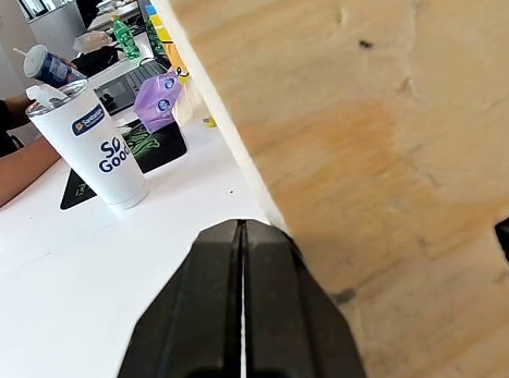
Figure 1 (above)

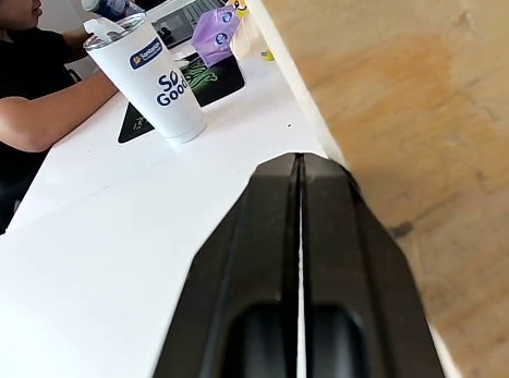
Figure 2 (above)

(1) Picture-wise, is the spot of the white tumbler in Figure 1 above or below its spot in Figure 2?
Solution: below
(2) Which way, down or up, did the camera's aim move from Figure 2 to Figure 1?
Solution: up
